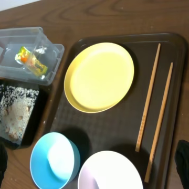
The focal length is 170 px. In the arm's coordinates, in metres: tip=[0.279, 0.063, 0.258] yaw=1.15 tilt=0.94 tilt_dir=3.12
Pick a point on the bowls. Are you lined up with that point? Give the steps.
Bowls: at (89, 168)
Where the gripper would land if it went straight down: (156, 164)
Gap right in the image ≈ -0.119 m
Gap up in the image ≈ -0.007 m
Image right, in the arm's axes = (cos(yaw), sin(yaw)) = (cos(1.15), sin(1.15)) = (0.408, 0.913)
Image up, in the arm's axes = (-sin(yaw), cos(yaw)) = (-0.913, 0.408)
Move = gap right × image right + gap up × image up = -0.119 × (0.408, 0.913) + (-0.007) × (-0.913, 0.408) = (-0.042, -0.112) m
New position = tip + move = (0.279, 0.063) + (-0.042, -0.112) = (0.237, -0.049) m
Length of the move = √((-0.042)² + (-0.112)²) = 0.120 m
Lined up (within 0.02 m)? 0.120 ≥ 0.02, so no
